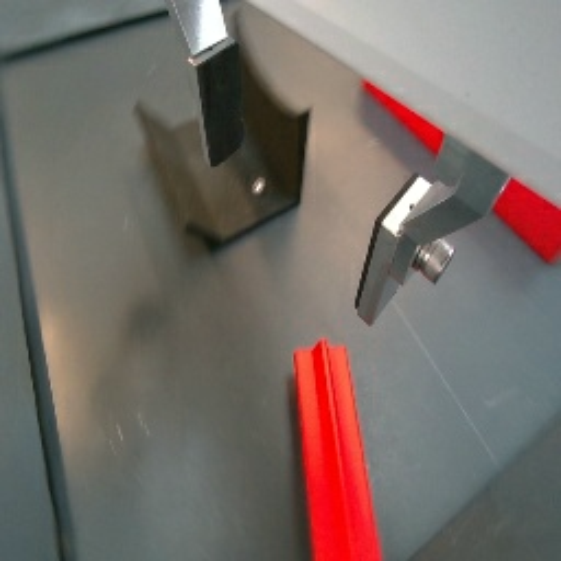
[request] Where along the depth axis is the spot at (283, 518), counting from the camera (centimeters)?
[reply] It's about 20.2 centimeters away.
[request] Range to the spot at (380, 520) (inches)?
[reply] 8.0 inches, roughly.
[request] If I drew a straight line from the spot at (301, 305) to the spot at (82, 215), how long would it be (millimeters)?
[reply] My estimate is 197 millimeters.
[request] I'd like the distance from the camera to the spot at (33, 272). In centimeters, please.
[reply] That's 26.7 centimeters.
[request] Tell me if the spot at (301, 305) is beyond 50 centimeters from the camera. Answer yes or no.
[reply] No.
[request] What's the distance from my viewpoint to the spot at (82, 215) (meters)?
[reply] Maybe 0.293 meters.
